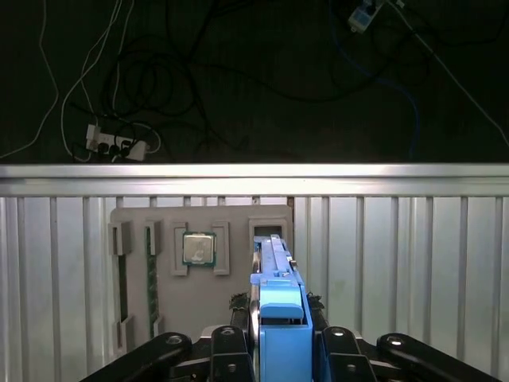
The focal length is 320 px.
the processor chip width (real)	34 mm
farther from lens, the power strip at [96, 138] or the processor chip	the power strip
